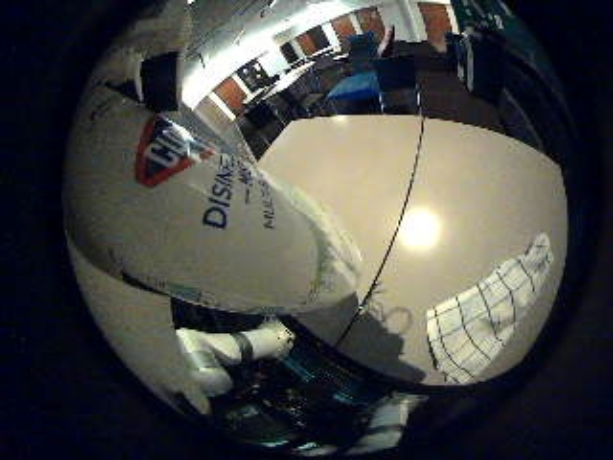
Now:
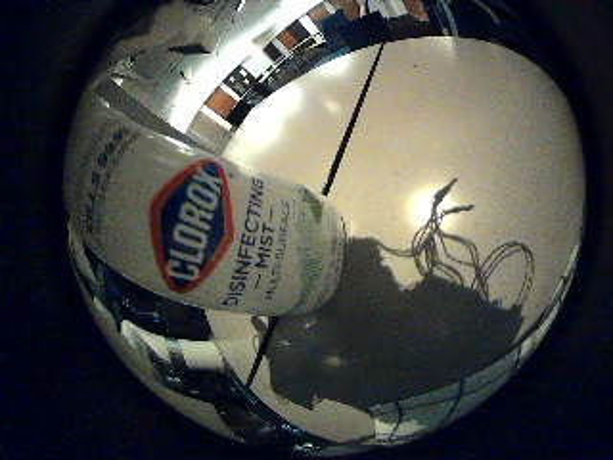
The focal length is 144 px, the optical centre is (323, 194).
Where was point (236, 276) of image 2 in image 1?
moved
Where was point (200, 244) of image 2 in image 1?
moved
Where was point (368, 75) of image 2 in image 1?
[416, 154]
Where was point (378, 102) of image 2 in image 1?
[423, 181]
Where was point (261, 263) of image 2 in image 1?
moved
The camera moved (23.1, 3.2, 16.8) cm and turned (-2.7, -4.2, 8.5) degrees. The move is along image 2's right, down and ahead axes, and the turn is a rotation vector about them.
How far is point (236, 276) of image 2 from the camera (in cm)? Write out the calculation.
In image 1: it moved, so can't triangulate
Depth by eye ~ 4.6 cm
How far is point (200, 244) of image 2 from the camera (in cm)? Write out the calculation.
In image 1: it moved, so can't triangulate
Depth by eye ~ 3.7 cm
